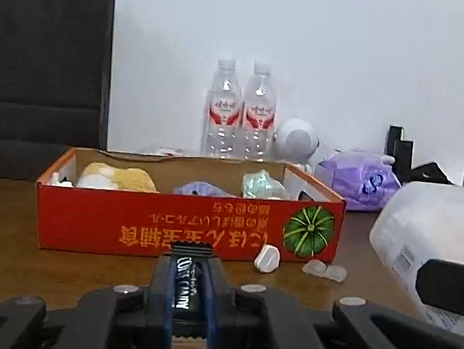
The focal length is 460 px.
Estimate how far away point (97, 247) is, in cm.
45.8
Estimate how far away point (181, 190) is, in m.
0.60
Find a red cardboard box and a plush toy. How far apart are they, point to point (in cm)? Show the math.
Red cardboard box: at (75, 219), depth ≈ 44.9 cm
Plush toy: at (99, 175), depth ≈ 58.5 cm
Offset across the image ≈ 4.0 cm
Depth offset = 58.5 - 44.9 = 13.6 cm
Distance = √(offset across the image² + depth offset²) = √(4.0² + 13.6²) = 14.2 cm
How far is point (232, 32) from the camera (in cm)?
83.5
